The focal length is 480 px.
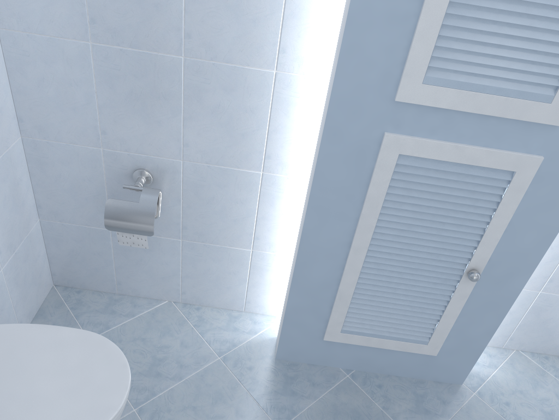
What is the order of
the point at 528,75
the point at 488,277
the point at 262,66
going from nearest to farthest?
1. the point at 528,75
2. the point at 262,66
3. the point at 488,277

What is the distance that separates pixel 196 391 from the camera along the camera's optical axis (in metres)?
1.63

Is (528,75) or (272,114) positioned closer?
(528,75)

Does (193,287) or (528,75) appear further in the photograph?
(193,287)

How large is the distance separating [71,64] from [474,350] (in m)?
1.57

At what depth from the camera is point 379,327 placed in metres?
1.63

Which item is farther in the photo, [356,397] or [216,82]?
[356,397]

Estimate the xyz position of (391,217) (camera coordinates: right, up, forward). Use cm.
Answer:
(31, -2, 135)

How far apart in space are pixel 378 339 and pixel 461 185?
66 cm

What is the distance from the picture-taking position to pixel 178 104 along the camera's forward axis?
1.40 meters

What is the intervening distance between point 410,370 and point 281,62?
1.18 metres

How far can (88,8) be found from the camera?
126cm

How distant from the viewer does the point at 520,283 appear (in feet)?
4.81

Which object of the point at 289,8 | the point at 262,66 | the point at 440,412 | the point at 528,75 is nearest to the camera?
the point at 528,75

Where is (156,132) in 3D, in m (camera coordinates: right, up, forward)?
(-0.37, 0.24, 1.46)

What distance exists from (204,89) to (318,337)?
910 mm

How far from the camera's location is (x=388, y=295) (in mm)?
1530

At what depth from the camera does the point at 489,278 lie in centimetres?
146

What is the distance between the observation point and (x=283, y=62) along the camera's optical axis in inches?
51.4

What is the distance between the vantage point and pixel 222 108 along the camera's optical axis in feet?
4.60

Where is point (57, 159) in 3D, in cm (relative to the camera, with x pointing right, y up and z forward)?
(-71, 16, 155)

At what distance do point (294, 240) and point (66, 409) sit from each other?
86cm

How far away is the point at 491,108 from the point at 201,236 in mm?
1015
